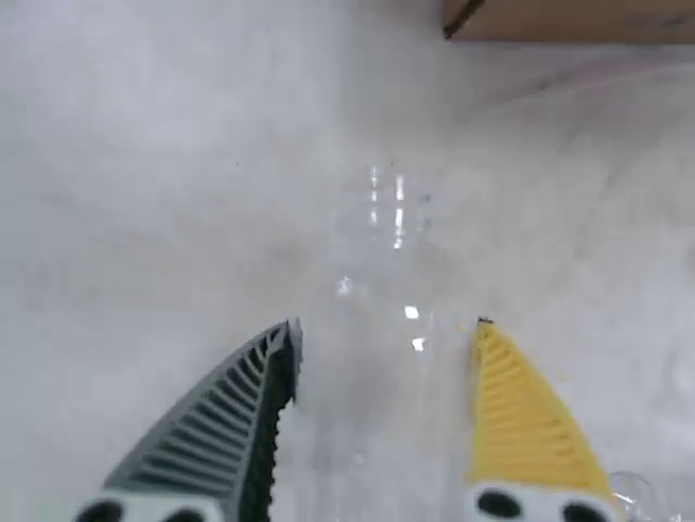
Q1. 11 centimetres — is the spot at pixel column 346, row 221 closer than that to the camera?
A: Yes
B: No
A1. B

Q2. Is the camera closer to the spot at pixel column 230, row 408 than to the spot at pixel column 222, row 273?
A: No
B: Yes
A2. B

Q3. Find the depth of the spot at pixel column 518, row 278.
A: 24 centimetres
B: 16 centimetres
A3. B

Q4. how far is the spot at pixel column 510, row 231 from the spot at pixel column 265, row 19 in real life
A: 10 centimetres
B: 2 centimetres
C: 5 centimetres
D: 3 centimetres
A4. A

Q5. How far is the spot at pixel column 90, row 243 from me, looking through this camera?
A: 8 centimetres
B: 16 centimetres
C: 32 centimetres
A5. B

